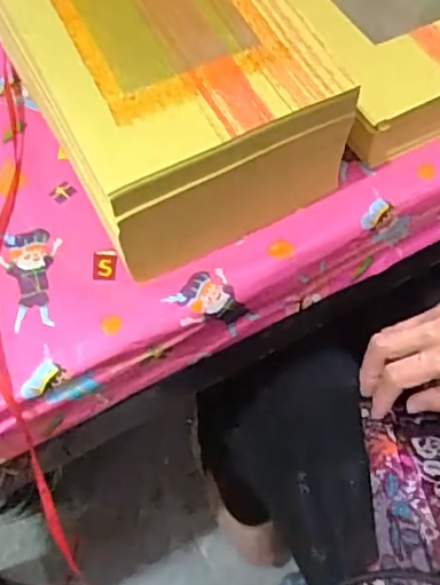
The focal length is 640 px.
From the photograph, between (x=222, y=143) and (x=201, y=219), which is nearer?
(x=222, y=143)

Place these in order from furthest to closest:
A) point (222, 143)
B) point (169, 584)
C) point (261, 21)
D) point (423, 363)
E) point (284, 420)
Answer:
point (169, 584), point (284, 420), point (423, 363), point (261, 21), point (222, 143)

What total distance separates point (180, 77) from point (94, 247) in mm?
135

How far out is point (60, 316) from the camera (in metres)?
0.419

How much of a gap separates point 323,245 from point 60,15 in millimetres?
227

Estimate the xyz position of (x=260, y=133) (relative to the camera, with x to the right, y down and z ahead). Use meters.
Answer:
(0.023, -0.090, 0.358)

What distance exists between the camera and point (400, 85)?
1.556 feet

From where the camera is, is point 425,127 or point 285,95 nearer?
point 285,95

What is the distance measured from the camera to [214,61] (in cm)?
37.8

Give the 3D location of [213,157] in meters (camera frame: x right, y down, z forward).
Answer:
(-0.003, -0.076, 0.357)

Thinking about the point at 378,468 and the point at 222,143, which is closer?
the point at 222,143

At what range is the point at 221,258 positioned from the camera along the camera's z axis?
1.430 feet

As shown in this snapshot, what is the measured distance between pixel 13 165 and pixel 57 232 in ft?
0.230

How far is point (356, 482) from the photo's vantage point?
19.77 inches

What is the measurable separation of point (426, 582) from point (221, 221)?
0.869 ft

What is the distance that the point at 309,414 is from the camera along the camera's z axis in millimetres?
603

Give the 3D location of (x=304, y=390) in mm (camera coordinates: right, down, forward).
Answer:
(79, 92, 603)

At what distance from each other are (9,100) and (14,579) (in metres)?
0.839

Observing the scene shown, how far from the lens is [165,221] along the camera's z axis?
38.4 centimetres

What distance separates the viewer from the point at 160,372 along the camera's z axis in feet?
1.475

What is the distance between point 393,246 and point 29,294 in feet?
0.874

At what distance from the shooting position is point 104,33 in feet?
1.278

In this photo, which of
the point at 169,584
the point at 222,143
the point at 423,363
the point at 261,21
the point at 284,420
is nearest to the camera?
the point at 222,143
